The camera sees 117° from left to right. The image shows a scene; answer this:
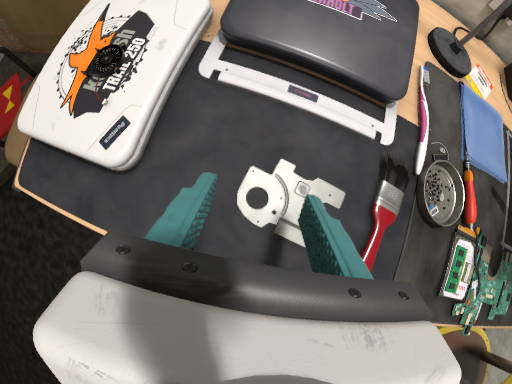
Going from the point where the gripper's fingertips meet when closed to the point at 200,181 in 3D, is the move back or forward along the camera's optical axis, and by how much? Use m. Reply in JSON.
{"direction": "back", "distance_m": 0.027}

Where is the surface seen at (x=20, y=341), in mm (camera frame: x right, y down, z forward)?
(-1370, 870, 800)

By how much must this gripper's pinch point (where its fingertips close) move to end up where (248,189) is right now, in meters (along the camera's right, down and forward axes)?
(-0.010, -0.008, 0.074)

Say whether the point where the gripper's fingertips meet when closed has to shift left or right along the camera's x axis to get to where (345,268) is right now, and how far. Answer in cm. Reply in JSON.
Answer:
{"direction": "right", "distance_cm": 3.7}

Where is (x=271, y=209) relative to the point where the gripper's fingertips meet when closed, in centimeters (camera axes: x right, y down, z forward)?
(1.4, 1.3, 7.4)

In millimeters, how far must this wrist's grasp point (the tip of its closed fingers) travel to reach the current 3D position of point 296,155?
104

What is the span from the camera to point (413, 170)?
0.284 meters

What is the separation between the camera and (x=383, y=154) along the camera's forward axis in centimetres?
27.5

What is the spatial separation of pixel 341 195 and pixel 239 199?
0.113m

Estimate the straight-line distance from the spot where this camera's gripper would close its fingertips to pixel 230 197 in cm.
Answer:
7.8

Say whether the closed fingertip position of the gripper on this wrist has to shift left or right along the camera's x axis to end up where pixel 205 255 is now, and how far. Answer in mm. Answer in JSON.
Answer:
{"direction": "left", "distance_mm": 17}

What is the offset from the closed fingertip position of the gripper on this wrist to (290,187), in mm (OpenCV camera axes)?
(34, -10, 79)

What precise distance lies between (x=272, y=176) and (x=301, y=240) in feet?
0.243

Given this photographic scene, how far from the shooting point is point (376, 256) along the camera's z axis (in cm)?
26.7

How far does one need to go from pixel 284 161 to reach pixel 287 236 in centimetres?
8.0

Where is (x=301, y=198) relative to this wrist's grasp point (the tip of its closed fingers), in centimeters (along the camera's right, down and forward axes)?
(4.6, 0.2, 7.9)

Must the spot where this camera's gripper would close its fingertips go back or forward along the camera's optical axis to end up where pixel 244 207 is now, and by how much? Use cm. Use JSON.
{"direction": "forward", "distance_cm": 7.2}

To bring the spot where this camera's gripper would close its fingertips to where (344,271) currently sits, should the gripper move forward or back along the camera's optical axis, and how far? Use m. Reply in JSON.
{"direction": "back", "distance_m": 0.087}

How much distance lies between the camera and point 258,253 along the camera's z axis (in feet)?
0.836

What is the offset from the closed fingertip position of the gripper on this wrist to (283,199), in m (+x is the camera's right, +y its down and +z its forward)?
(0.027, 0.003, 0.077)
